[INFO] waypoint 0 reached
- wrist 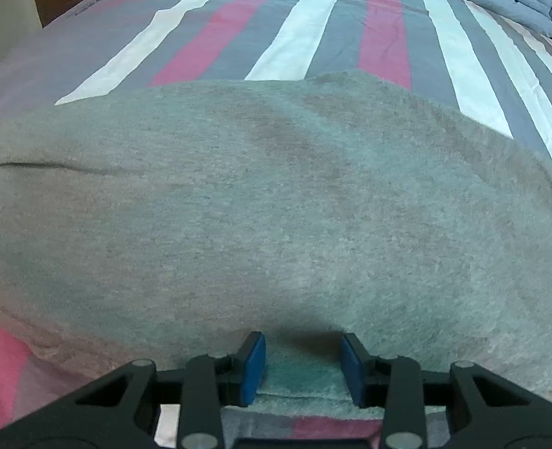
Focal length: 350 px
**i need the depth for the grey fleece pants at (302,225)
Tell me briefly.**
18.8 cm from the camera.

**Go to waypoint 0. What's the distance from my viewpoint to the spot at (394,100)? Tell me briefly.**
Estimated at 25.7 cm.

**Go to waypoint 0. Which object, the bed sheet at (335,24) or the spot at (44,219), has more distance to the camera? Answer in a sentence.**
The bed sheet at (335,24) is the farther one.

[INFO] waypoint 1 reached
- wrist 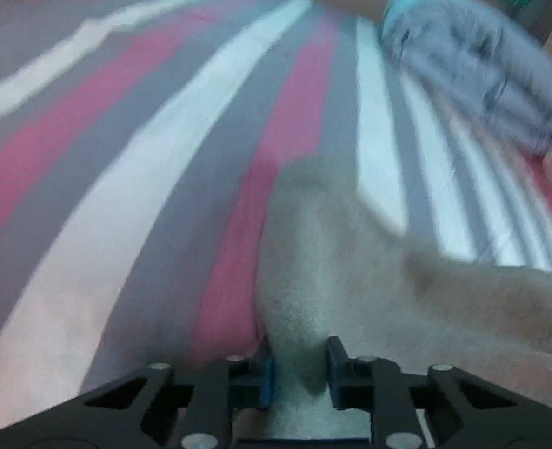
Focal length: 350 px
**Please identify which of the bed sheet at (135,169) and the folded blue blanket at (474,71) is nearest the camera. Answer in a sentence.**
The bed sheet is closest.

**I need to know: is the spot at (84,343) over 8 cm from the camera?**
yes

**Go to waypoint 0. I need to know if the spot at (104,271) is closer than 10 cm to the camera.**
no

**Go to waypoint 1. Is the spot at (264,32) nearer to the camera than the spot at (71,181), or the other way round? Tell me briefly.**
The spot at (71,181), I think.

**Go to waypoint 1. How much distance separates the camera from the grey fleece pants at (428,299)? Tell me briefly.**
Roughly 19.5 cm from the viewpoint.

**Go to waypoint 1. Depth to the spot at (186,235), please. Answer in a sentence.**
I'd estimate 18.9 cm.

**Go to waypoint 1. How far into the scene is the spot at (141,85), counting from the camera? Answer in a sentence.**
The spot at (141,85) sits about 28.3 cm away.

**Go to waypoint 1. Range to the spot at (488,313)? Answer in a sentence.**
The spot at (488,313) sits about 18.7 cm away.

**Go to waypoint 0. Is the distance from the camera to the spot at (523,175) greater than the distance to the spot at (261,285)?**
yes

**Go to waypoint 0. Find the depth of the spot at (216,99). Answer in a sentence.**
The depth is 26.0 cm.

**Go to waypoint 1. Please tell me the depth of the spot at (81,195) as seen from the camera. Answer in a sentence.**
That's 18.2 cm.

